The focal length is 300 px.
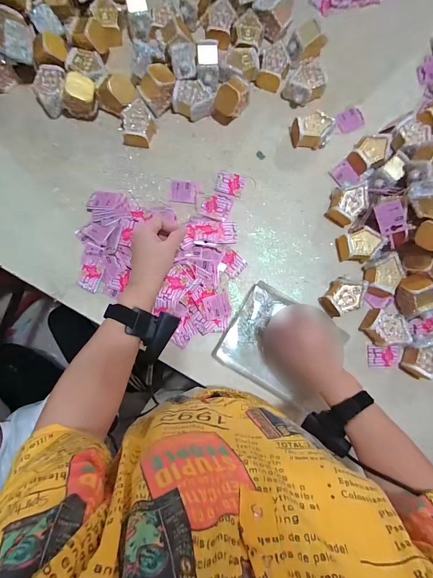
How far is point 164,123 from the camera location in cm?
64.6

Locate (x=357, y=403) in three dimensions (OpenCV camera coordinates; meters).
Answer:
(0.197, 0.160, 0.426)

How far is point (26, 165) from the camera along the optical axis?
0.627 meters

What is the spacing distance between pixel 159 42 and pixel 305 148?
0.366 meters

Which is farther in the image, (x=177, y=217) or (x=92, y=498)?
(x=177, y=217)

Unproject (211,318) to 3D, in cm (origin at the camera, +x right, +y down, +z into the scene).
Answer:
(-1.0, 5.8, 59.9)

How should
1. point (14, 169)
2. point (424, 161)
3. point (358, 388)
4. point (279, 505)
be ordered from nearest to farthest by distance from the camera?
point (279, 505)
point (358, 388)
point (424, 161)
point (14, 169)

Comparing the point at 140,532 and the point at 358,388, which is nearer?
the point at 140,532

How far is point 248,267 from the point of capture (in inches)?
24.84

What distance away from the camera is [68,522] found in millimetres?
211

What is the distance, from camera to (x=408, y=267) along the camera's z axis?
1.971 feet

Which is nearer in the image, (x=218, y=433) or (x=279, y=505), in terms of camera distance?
(x=279, y=505)

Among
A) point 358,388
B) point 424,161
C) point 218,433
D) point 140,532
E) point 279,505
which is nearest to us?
point 140,532

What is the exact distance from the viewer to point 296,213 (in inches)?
25.53

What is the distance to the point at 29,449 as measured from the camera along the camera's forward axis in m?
0.296

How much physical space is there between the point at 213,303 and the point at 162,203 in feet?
0.764

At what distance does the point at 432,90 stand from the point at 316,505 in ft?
2.795

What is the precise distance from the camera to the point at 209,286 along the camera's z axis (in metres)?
0.593

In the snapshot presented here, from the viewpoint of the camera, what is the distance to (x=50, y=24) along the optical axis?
598mm

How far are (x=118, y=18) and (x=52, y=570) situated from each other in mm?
865

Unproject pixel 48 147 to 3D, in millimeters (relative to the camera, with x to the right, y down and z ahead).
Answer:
(-352, -297, 639)

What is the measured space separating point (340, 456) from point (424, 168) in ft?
1.706

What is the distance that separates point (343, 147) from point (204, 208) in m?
0.334
